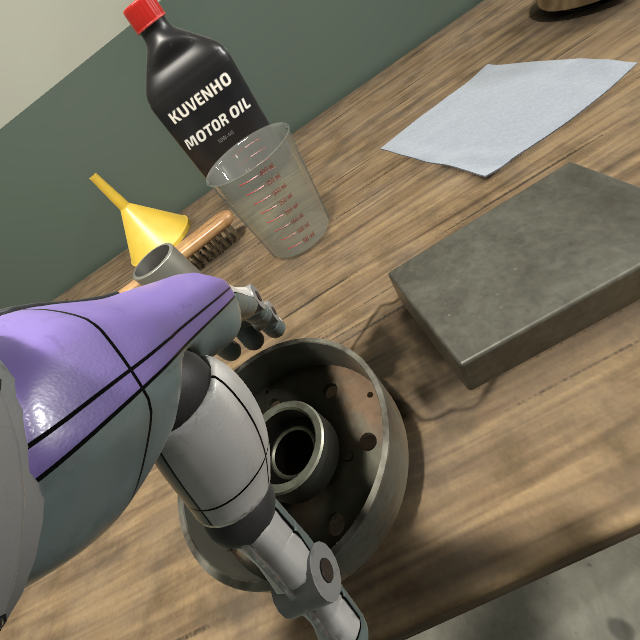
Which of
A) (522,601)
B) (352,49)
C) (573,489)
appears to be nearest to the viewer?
(573,489)

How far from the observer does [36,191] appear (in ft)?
1.750

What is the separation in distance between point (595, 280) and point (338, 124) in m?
0.449

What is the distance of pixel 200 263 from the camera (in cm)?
43.7

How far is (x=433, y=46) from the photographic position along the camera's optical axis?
1.691ft

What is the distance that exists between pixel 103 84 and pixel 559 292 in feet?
1.988

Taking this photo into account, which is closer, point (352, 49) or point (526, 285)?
point (526, 285)

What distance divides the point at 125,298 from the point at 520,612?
1.037 meters

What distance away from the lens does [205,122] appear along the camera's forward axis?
435mm

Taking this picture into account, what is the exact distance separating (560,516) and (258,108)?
505 millimetres

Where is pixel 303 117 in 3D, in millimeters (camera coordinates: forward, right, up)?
(571, -27, 337)

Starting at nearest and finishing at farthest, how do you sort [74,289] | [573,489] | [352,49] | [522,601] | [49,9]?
1. [573,489]
2. [49,9]
3. [352,49]
4. [74,289]
5. [522,601]

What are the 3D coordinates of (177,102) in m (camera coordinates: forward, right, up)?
(0.414, -0.172, 0.262)

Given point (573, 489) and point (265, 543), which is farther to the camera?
point (573, 489)

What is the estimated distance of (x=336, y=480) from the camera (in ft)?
0.537

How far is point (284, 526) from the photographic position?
10.8cm

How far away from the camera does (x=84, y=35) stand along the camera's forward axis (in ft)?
1.448

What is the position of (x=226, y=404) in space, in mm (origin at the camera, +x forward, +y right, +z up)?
(87, -24, -21)

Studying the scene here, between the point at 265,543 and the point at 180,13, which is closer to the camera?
the point at 265,543

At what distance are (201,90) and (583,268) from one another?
1.454 feet

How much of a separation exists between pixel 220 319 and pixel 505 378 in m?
0.154

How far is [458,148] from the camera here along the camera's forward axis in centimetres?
32.8

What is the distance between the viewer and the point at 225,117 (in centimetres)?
43.7
